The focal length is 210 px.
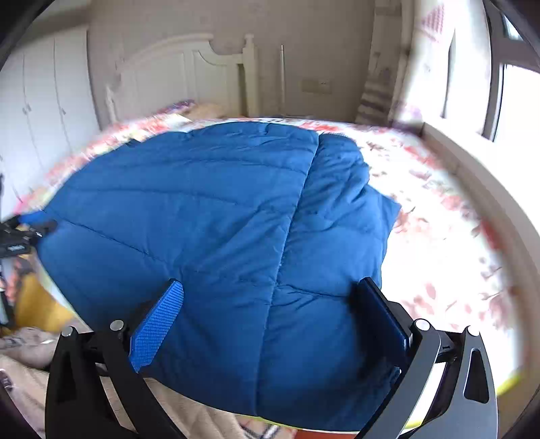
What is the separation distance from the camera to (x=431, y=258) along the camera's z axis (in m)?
0.16

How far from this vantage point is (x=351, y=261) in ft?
0.38

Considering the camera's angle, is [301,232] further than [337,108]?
No

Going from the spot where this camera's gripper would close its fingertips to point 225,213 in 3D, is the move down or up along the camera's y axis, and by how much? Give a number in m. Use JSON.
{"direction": "up", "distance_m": 0.044}

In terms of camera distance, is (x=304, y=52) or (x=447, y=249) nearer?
(x=447, y=249)

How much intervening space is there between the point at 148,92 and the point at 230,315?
5.865 ft

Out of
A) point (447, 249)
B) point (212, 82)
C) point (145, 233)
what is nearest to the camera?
point (145, 233)

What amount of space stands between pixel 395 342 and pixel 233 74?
139.5cm

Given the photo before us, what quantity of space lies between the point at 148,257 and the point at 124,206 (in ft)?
0.23

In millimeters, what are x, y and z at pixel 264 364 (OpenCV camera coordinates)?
(-3, 64, 79)

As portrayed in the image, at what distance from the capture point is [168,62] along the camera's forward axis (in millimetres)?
1006

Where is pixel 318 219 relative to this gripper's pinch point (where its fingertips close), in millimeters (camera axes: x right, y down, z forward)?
(30, -39, 3)

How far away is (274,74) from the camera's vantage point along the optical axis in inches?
39.58

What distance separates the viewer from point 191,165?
0.18 m

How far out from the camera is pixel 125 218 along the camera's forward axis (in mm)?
141

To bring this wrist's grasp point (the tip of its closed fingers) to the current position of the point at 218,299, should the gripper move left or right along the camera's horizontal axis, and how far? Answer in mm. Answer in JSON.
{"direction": "left", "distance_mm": 29}

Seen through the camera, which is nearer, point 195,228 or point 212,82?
point 195,228

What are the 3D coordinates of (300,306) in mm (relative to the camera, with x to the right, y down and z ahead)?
(15, 42, 100)

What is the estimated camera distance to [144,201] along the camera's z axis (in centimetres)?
15.3

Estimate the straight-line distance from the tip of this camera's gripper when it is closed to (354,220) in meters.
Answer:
0.07

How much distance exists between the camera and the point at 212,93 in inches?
44.57

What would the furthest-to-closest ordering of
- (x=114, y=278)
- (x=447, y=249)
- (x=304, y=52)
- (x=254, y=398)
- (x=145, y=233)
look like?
(x=304, y=52) > (x=447, y=249) > (x=145, y=233) > (x=114, y=278) > (x=254, y=398)

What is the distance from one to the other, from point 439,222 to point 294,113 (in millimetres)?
1160

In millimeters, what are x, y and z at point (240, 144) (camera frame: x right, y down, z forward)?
(-33, -84, 210)

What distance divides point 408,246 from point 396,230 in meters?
0.02

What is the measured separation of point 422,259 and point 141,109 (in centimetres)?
191.5

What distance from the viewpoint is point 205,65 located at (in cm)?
100.6
